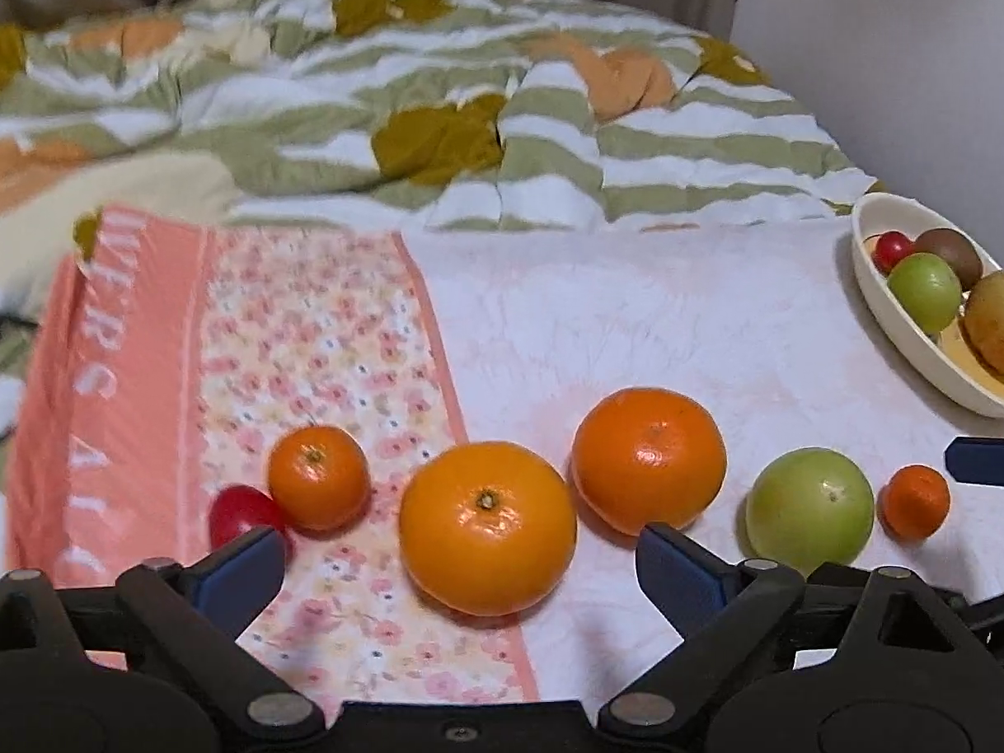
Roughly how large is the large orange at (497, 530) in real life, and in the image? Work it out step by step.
True size ≈ 5.8 cm
Edges: (398, 530), (577, 530)
Size in pixels = 577 - 398 = 179 px
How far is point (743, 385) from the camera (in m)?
0.28
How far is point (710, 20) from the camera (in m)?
1.19
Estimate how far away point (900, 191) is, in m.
0.87
